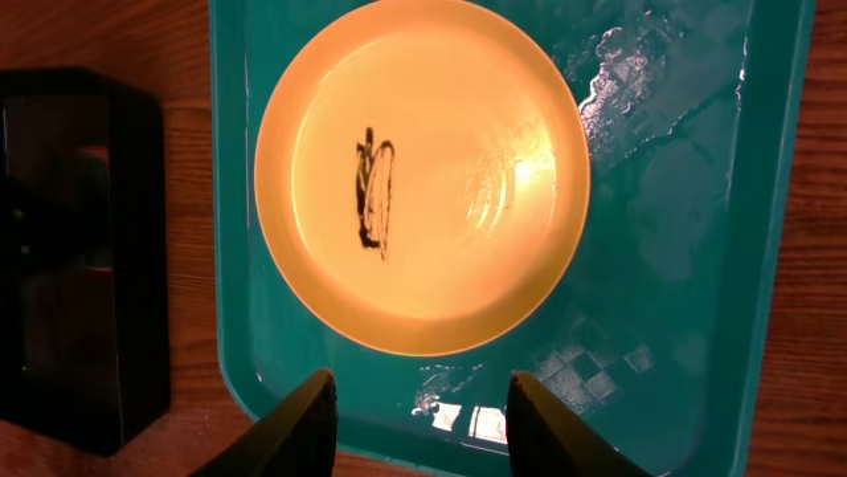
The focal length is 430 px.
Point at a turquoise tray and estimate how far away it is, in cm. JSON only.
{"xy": [639, 342], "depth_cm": 21.5}
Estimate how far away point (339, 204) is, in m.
0.258
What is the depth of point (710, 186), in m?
0.198
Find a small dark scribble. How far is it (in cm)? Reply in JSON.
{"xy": [375, 158], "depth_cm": 24.7}
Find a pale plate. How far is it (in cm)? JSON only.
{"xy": [421, 147], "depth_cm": 23.8}
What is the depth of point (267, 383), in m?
0.298
